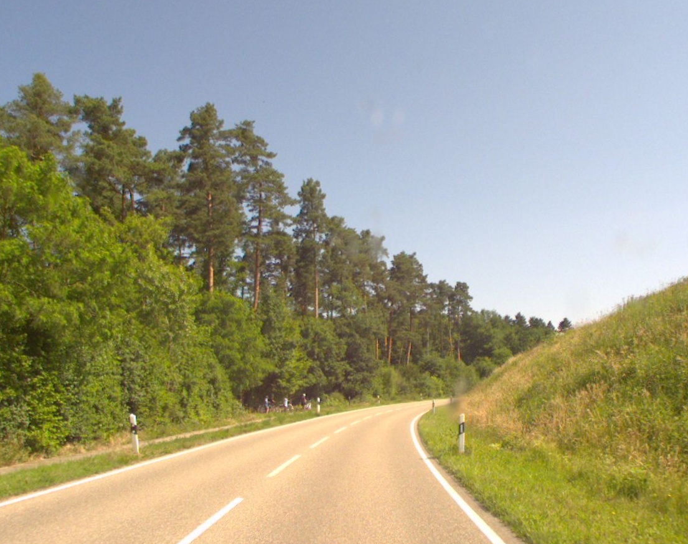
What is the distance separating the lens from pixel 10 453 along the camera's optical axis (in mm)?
14944

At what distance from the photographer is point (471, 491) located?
8.76 m

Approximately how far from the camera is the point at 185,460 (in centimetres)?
1296

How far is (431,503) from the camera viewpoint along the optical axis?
309 inches

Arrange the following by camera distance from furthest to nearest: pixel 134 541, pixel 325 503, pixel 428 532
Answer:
pixel 325 503
pixel 428 532
pixel 134 541

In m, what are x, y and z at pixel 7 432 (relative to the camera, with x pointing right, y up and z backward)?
(-8.73, -4.07, -15.02)

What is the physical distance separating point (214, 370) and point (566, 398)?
901 inches

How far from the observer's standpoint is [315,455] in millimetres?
13943

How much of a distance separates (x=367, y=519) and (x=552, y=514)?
213 centimetres

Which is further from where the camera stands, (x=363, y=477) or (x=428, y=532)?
(x=363, y=477)

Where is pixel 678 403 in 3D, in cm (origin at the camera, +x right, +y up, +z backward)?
(627, -244, -1115)

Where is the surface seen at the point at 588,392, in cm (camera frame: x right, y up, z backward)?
(630, -310, -1540)

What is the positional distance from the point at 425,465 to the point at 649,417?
4.28 meters

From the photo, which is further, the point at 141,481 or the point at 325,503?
the point at 141,481

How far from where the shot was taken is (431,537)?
595 cm

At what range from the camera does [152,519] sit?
6738mm

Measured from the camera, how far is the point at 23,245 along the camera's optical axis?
14.6 meters

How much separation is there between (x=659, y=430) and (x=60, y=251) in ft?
49.7

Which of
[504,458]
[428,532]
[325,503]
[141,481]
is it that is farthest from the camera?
[504,458]

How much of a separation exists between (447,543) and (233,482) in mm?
4955

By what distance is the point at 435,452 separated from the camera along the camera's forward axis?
553 inches

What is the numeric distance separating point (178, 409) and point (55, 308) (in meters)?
13.6

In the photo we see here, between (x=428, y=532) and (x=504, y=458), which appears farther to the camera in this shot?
(x=504, y=458)
